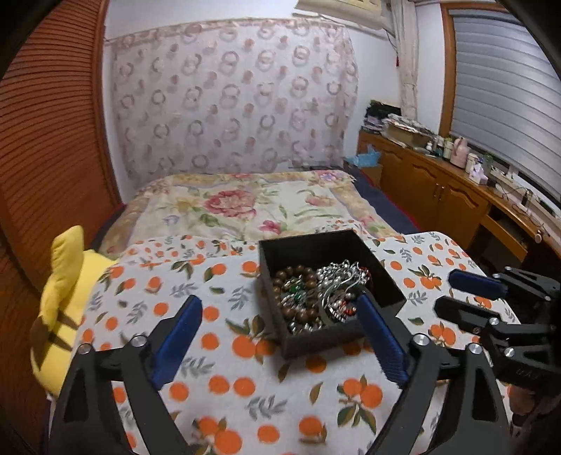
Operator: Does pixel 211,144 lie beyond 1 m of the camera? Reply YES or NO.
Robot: YES.
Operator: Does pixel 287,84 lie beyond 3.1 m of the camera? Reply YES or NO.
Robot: NO.
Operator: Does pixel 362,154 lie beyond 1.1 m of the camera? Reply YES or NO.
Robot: YES.
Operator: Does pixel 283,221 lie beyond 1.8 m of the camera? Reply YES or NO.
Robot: NO.
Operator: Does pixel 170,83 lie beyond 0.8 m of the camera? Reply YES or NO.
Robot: YES.
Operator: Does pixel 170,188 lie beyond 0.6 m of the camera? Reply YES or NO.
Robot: YES.
